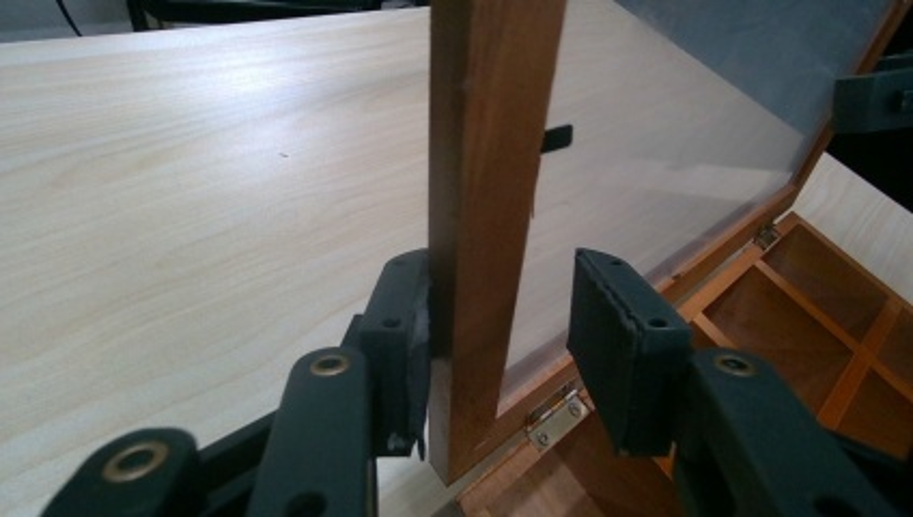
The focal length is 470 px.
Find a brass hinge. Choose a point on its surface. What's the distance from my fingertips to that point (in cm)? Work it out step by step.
Where the fingertips would meet: pixel (496, 289), depth ~ 11.4 cm
Brass hinge: pixel (558, 414), depth ~ 15.3 cm
Ahead = object depth - fingertip depth = 15.3 - 11.4 = 3.9 cm
Right of the fingertips ~ 2.4 cm
Down from the fingertips ~ 4.4 cm
Straight-line distance = sqrt(ahead**2 + right**2 + down**2) = sqrt(3.9**2 + 2.4**2 + 4.4**2) = 6.4 cm
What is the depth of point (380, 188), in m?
0.26
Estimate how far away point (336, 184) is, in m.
0.26
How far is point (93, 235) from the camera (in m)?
0.20
